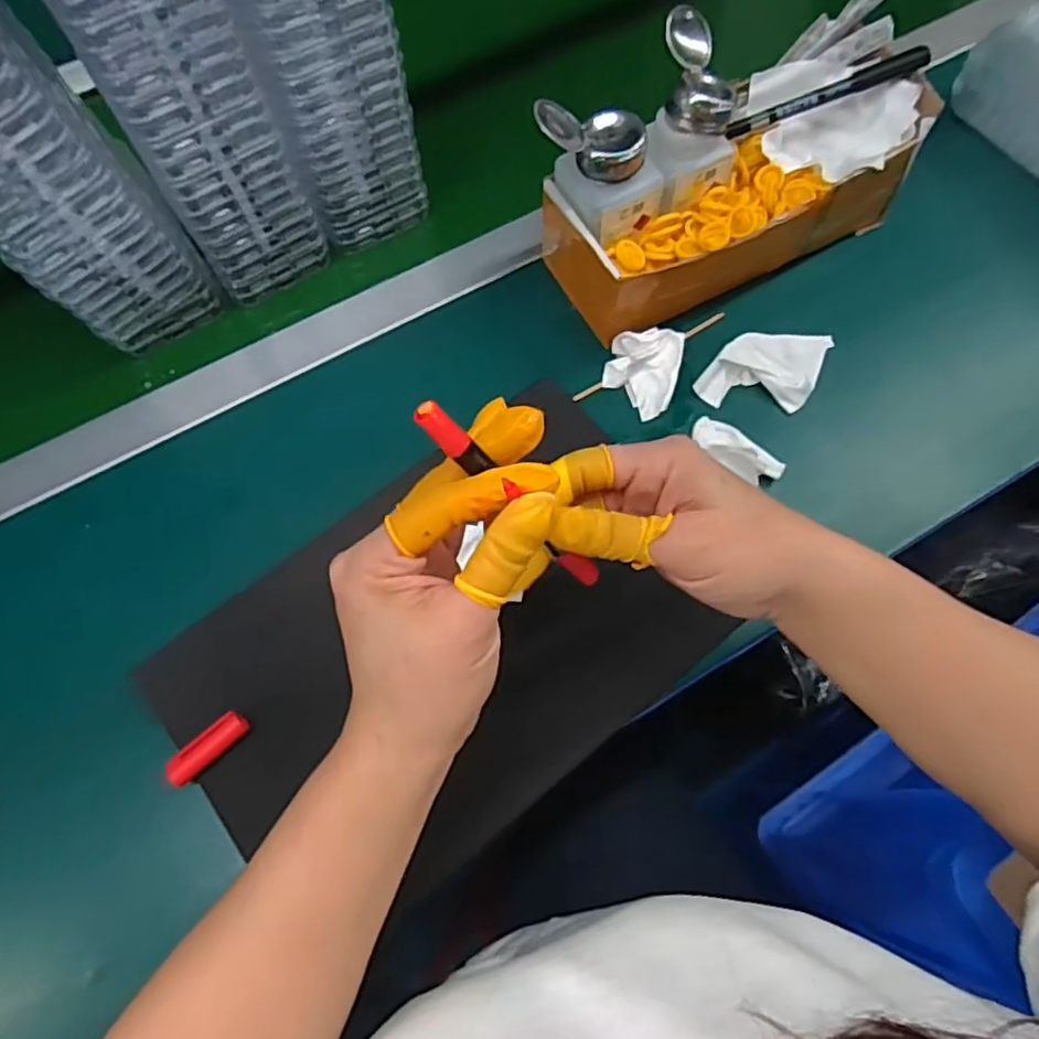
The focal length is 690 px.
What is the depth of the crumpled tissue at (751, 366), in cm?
44.6
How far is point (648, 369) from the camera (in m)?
0.432
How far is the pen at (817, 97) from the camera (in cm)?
43.7
